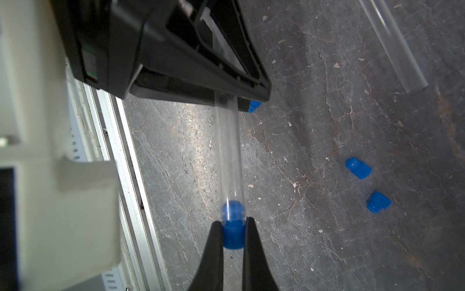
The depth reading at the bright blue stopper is 3 in.
